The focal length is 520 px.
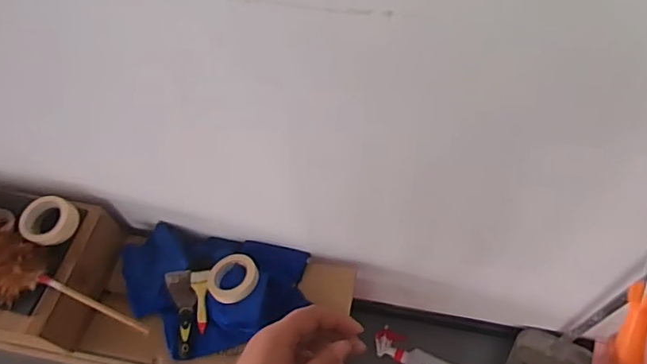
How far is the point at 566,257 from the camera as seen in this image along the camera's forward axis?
0.966 m

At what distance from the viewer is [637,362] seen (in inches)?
16.18

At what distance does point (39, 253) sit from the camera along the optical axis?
3.967ft

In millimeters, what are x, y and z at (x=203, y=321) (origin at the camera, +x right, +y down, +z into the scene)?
(-286, 336, 1264)

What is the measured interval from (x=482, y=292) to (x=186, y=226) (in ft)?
2.496

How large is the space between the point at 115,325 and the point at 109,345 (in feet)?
0.157

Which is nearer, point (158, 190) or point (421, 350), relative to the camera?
point (158, 190)

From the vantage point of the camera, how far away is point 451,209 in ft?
3.337

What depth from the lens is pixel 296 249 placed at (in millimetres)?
1331

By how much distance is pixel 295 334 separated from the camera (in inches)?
16.23

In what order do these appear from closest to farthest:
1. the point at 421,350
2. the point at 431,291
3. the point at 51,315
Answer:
1. the point at 51,315
2. the point at 431,291
3. the point at 421,350

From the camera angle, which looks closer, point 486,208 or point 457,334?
point 486,208

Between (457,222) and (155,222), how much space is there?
0.796m

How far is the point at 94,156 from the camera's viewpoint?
1337 mm

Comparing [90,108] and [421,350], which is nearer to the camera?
[90,108]

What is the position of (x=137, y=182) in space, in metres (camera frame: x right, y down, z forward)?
(-0.461, 0.002, 1.317)

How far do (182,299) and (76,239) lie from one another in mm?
287

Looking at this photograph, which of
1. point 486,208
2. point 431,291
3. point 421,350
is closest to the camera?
point 486,208

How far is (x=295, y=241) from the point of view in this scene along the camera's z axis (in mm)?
1323

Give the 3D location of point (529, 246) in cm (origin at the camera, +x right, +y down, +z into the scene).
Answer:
(40.3, 12.7, 99.9)

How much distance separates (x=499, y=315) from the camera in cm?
124.7

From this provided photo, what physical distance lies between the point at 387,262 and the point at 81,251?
726 mm

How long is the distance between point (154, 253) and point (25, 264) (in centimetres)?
28.2
